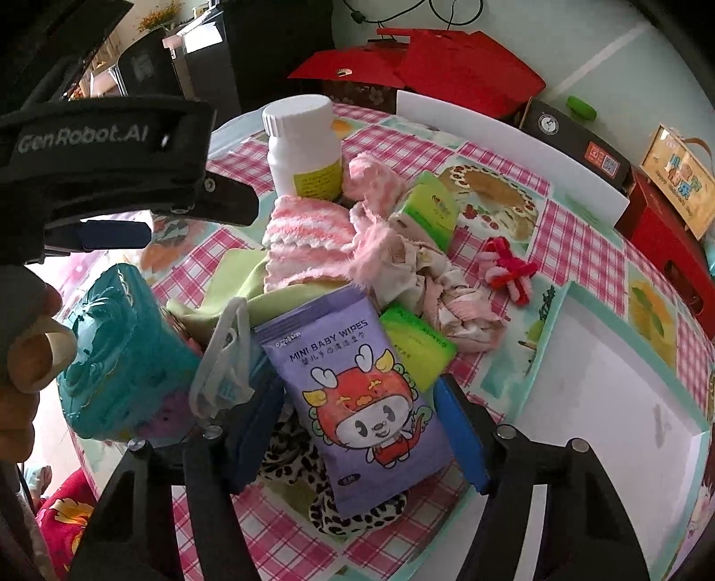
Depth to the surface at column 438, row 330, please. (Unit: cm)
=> It's roughly 14.7 centimeters from the lens.
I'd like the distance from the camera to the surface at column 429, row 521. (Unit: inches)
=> 4.4 inches from the camera.
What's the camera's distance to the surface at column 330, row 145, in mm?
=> 175 millimeters.
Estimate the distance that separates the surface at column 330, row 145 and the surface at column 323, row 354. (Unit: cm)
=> Straight line: 14.9 centimeters.
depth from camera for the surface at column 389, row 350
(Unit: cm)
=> Estimated at 12.1 centimeters.
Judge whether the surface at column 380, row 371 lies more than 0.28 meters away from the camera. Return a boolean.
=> false
